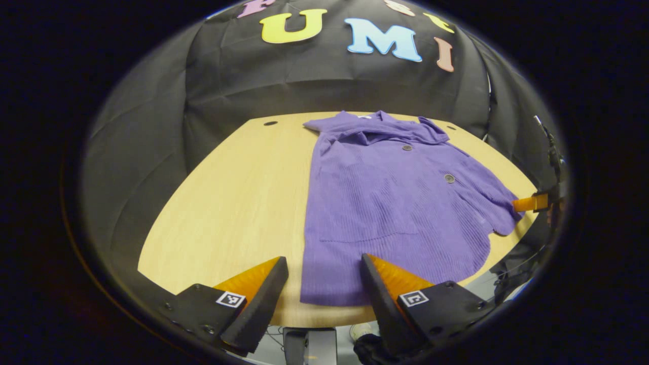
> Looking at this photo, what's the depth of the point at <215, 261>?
~15.8 centimetres
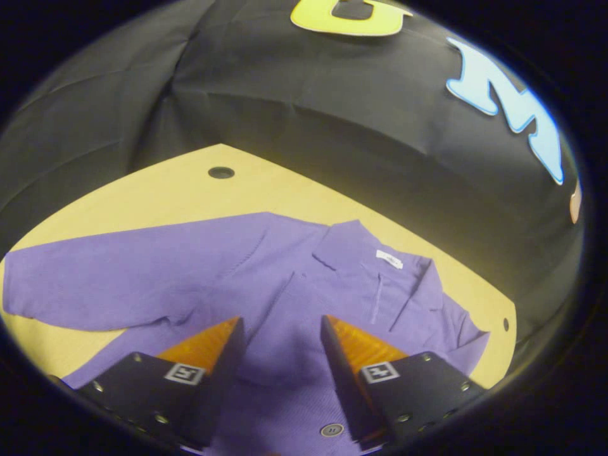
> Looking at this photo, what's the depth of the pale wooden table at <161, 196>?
~26.1 centimetres
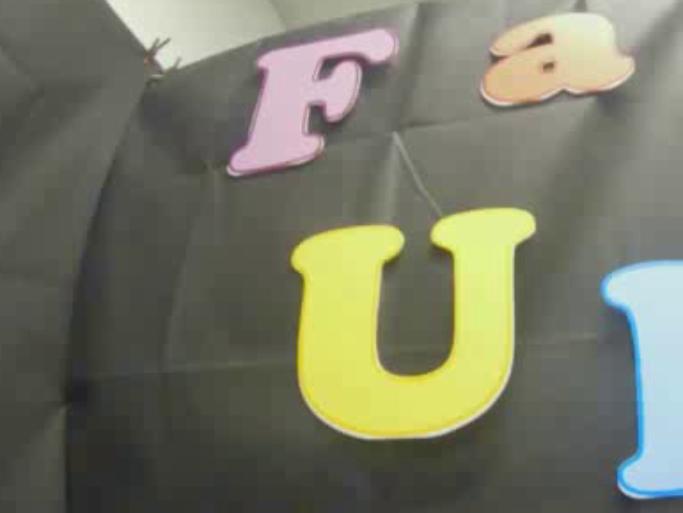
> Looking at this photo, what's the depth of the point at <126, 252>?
~112.1 centimetres
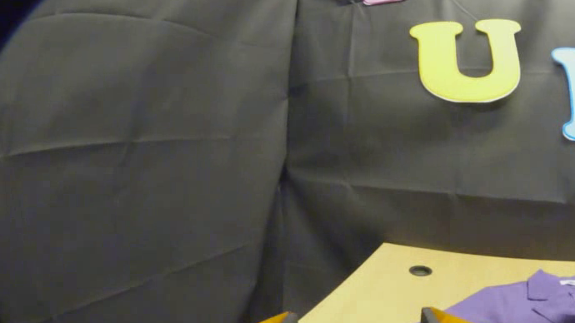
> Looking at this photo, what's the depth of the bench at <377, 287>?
~48.7 centimetres
